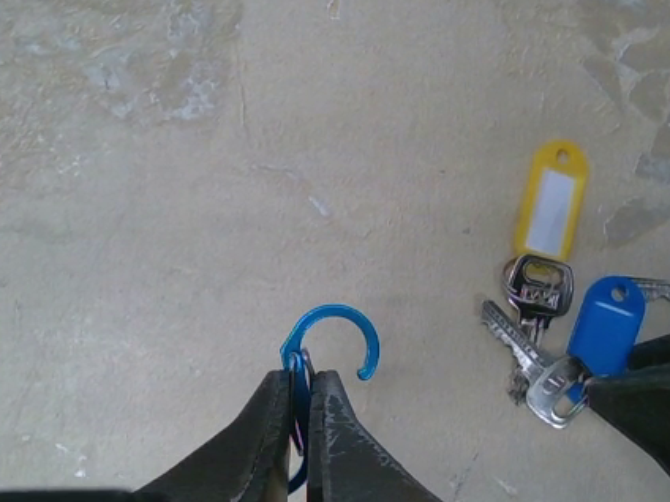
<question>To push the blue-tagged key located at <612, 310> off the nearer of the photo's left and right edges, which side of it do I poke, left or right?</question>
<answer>left</answer>
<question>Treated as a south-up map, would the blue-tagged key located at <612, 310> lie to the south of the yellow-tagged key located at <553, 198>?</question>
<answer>no</answer>
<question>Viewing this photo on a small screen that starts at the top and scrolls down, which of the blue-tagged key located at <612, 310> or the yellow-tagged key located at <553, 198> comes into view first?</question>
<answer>the yellow-tagged key</answer>
